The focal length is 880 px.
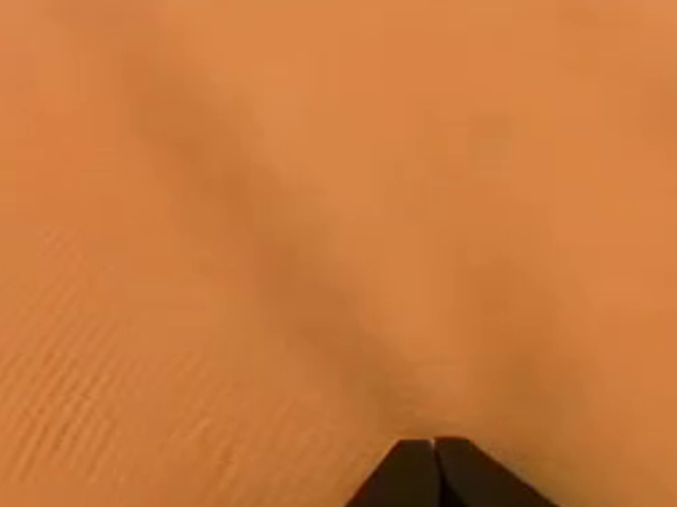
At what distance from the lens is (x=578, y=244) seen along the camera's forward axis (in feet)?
0.419

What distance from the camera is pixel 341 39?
150 millimetres

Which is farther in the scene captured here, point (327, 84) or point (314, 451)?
point (327, 84)

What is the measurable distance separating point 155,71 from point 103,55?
0.034 feet

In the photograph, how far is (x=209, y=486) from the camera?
0.116 m

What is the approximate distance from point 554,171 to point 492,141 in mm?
11

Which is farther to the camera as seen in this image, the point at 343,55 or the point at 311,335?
the point at 343,55

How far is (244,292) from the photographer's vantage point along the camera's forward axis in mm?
129

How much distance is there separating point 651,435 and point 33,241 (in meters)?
0.095

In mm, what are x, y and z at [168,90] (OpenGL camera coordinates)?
(-28, 27, -148)

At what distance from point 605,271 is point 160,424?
0.067 meters

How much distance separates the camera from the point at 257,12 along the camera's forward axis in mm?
154

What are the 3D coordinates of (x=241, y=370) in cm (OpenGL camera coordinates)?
(-1.4, -1.7, -12.4)

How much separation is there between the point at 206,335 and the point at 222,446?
1.7cm

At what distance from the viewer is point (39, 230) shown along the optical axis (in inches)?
5.42

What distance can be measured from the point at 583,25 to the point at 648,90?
0.053 feet

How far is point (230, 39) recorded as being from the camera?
0.152m

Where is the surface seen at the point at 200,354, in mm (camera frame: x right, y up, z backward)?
(-20, -15, -125)

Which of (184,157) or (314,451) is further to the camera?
(184,157)

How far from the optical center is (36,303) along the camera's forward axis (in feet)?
0.433

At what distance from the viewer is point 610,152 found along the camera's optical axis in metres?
0.135
